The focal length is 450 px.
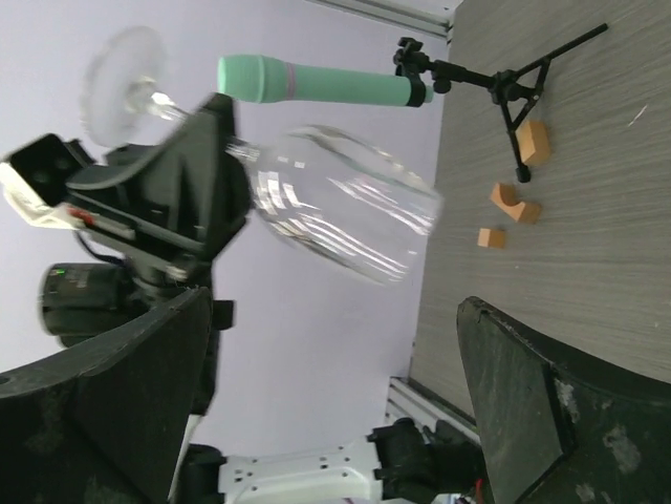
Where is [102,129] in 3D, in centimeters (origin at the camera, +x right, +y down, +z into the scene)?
(-13.2, -6.9, 25.7)

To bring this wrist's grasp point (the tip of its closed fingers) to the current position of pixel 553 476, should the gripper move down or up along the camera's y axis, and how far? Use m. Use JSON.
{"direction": "down", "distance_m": 0.024}

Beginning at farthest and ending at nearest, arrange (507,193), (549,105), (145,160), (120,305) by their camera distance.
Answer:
(507,193), (549,105), (120,305), (145,160)

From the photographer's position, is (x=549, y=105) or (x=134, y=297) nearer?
(x=134, y=297)

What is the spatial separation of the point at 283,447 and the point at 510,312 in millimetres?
515

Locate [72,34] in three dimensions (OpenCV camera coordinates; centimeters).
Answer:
(-43.9, -36.3, 75.5)

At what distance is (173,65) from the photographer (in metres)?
0.80

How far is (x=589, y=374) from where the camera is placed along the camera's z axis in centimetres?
8.1

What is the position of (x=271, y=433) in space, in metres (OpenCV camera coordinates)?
(-0.121, 0.341, 0.852)

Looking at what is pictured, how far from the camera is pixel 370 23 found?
2.968 ft

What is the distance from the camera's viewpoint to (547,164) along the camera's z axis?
1.824 feet

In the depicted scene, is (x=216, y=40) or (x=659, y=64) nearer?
(x=659, y=64)

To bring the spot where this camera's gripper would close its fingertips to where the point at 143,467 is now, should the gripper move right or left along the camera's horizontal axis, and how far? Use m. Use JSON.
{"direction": "left", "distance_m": 0.042}

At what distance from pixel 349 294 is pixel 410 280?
12.4 cm

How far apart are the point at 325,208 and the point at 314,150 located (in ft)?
0.10

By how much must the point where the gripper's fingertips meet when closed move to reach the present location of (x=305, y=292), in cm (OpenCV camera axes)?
(-5.5, 6.0, 72.1)

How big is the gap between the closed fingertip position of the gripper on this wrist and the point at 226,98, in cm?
14.4

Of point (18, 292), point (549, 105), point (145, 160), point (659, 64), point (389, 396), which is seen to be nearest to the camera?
point (145, 160)

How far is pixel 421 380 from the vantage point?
0.80 metres

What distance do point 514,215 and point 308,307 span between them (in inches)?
17.25

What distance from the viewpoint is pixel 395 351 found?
0.92 m

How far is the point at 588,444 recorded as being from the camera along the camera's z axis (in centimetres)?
7.1

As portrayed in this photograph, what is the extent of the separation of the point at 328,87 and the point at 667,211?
0.33 metres

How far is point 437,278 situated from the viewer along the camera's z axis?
79.3 cm

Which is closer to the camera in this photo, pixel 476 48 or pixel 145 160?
pixel 145 160

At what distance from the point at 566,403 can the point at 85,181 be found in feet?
0.94

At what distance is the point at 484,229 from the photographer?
62.8 centimetres
